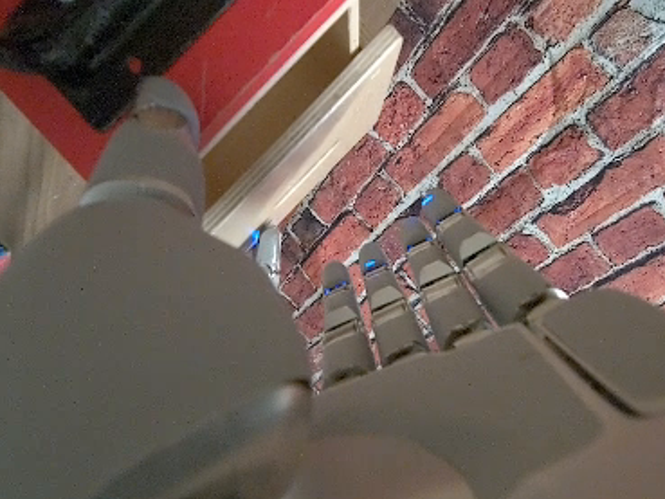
What's the depth of the point at <471, 209> in this frame? Report lengths in mm. No need to be exact. Just the number.
614
Depth to the point at <617, 172>, please. Report lengths in mm. No need to be exact. Just the number.
483
Report the depth value at the point at <552, 170>. Report lengths in mm. No need to be exact. Just the number.
525
Camera distance of the point at <507, 11>? Report lengths in mm. No need to be exact. Just the number.
475
How far would I have to move to get from the point at <617, 172> to the point at <471, 209> in a straight line? Report lengths in mm. No need to be exact. Just the number.
201
Along the viewing direction, how far away is the point at <307, 6>? Report lengths in mm. No need to be exact. Just the number.
134
What distance is the point at <610, 45> from the camera at? Report lengths in mm. No need to be exact. Just the number.
434
how far away is the point at <474, 188> from the camera in this shot
Report lengths in mm. No need to be exact. Just the number.
596
